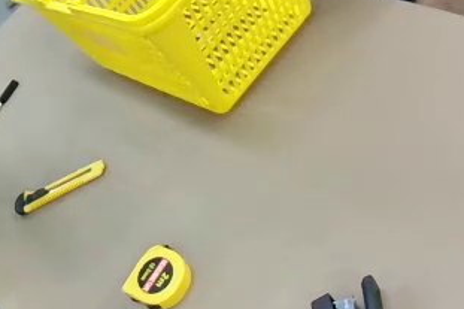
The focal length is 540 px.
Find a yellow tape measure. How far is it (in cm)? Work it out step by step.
Pixel: (158, 281)
Endpoints: (145, 303), (178, 253)
Size in pixels = √((178 - 145)² + (303 - 253)²) = 60 px
Actual size ≈ 5.8 cm
Distance = focal length × actual size / size in pixels = 540 × 5.8 / 60 = 52.2 cm
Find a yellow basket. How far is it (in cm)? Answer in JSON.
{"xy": [166, 26], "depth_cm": 48.5}
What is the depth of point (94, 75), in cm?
81.5
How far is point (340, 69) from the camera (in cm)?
57.6
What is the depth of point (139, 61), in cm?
62.4
